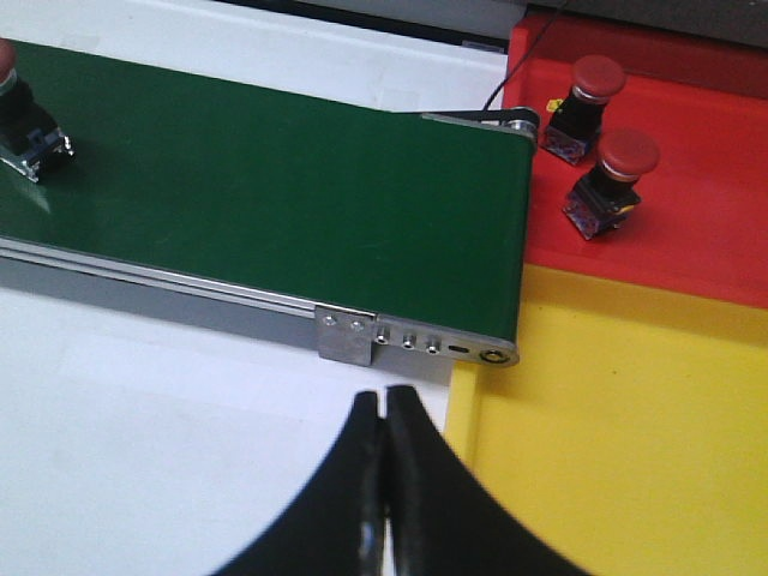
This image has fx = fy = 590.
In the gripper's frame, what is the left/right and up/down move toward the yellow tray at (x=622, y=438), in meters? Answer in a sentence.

The alignment correction needed for the yellow tray at (x=622, y=438) in the gripper's frame is 0.142 m right and 0.148 m down.

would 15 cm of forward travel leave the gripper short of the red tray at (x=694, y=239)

yes

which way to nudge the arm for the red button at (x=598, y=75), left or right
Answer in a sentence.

In the photo, the red button at (x=598, y=75) is found to the right of the gripper.

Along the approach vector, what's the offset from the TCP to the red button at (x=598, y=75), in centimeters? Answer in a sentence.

Ignoring sideways offset, the red button at (x=598, y=75) is ahead of the fingertips along the approach axis by 33.7 cm.

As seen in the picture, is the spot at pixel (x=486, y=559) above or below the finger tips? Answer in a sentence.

In the picture, the spot at pixel (x=486, y=559) is below the finger tips.

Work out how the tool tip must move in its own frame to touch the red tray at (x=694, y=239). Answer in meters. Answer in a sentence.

The TCP reaches the red tray at (x=694, y=239) after a tool-frame translation of 0.226 m right, 0.059 m down and 0.324 m forward.

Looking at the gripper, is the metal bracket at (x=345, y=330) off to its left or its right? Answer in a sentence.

The metal bracket at (x=345, y=330) lies to the gripper's left.

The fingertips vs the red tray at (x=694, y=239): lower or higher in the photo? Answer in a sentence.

In the photo, the fingertips appear lower than the red tray at (x=694, y=239).

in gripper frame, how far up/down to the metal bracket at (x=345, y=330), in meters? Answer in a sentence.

The TCP, moving up or down in the gripper frame to center on the metal bracket at (x=345, y=330), needs to go 0.077 m down.

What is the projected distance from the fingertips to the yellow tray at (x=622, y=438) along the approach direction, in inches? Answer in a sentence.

The forward distance from the fingertips along the gripper's axis to the yellow tray at (x=622, y=438) is 8.1 in.

